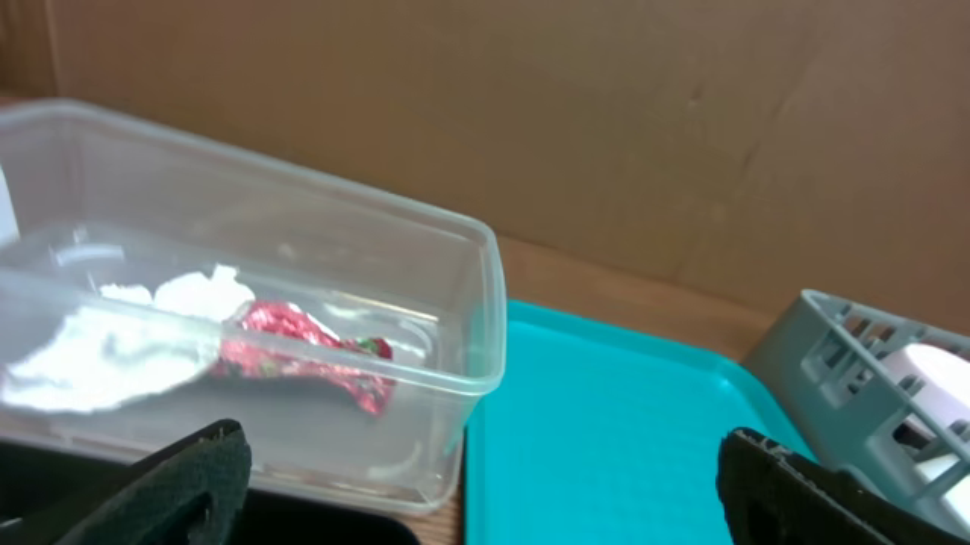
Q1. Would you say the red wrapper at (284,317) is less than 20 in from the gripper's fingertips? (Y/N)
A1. Y

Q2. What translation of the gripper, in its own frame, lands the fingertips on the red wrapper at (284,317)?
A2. left by 5.2 in, down by 3.7 in and forward by 8.0 in

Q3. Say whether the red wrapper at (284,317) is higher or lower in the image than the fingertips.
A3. higher

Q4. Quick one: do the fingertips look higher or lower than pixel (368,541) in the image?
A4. higher

